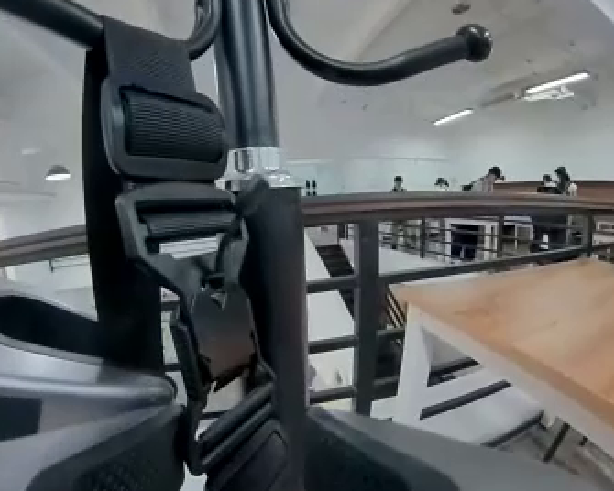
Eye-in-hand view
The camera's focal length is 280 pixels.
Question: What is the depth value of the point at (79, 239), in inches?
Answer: The camera sees the point at (79, 239) at a depth of 21.6 in.

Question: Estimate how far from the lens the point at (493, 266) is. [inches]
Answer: The point at (493, 266) sits 36.5 in from the camera.

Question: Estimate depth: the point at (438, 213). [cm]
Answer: In camera coordinates, the point at (438, 213) has a depth of 79.3 cm.

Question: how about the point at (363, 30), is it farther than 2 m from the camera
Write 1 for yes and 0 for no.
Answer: 1

